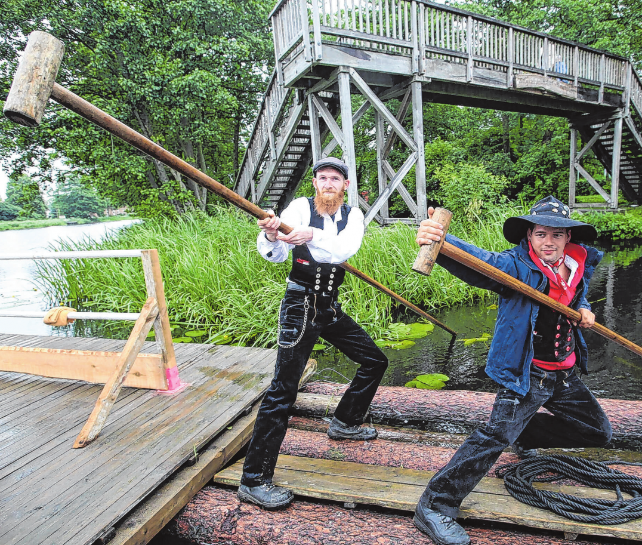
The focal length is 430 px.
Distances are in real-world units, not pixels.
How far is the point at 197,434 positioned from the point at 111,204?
13.8 metres

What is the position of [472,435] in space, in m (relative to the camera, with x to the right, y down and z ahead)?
(0.71, 0.77, 2.00)

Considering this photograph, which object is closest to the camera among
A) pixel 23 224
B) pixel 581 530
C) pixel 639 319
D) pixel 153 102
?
pixel 581 530

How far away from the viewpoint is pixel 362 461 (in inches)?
103

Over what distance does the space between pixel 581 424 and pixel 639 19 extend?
66.7ft

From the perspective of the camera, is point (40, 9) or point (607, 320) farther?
point (40, 9)

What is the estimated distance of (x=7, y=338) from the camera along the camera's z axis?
5001 millimetres

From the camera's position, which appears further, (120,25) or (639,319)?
(120,25)

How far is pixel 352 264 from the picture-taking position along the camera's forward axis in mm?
6463

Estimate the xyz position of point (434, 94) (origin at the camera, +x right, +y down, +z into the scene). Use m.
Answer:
(2.76, -4.33, 10.53)

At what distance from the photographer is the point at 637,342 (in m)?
4.97

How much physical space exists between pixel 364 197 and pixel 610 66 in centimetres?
775

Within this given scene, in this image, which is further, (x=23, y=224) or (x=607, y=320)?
(x=23, y=224)

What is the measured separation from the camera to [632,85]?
504 inches

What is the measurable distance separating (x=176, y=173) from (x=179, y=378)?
954 centimetres

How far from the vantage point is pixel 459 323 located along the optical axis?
19.6ft

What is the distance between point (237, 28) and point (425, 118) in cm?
863

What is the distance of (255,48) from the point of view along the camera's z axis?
1351 cm

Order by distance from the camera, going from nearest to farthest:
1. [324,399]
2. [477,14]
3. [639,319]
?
[324,399] < [639,319] < [477,14]

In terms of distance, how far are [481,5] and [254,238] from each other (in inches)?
653

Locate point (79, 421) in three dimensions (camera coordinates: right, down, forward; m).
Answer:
(-1.68, 1.04, 2.99)

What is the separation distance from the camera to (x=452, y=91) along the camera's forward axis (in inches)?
389

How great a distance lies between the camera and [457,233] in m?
8.37
